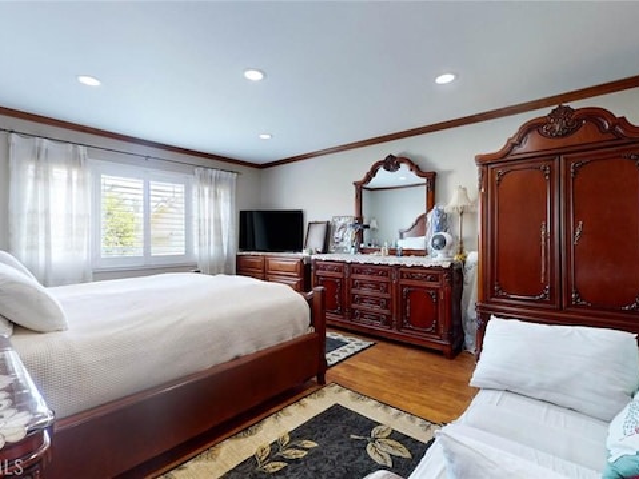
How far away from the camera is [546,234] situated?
243 cm

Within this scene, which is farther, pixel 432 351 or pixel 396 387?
pixel 432 351

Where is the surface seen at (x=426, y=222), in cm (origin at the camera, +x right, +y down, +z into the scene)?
(118, -19, 368)

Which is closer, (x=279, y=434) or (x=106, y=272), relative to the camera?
(x=279, y=434)

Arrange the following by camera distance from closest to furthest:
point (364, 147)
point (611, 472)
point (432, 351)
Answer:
point (611, 472) → point (432, 351) → point (364, 147)

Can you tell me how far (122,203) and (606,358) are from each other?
4501mm

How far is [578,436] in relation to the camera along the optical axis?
1.18 metres

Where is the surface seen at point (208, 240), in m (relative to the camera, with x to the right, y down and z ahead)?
(-1.59, 0.02, 4.71)

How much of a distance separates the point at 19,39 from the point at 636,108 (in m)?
4.32

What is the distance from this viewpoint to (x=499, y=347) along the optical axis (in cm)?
156

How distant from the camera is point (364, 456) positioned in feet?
5.63

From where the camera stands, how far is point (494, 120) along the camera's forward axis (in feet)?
10.5

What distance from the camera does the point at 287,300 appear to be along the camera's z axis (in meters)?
2.33

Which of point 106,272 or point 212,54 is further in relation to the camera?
point 106,272

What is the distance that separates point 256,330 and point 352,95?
206cm

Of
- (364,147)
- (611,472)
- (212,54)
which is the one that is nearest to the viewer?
(611,472)

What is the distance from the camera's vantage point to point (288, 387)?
2220 mm

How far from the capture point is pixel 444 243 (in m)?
3.28

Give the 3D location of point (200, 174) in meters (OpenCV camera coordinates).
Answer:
(-1.67, -0.92, 4.62)

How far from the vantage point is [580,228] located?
7.58 feet

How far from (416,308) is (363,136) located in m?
2.08

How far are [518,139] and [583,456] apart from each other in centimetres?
214

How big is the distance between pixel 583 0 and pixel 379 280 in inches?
101
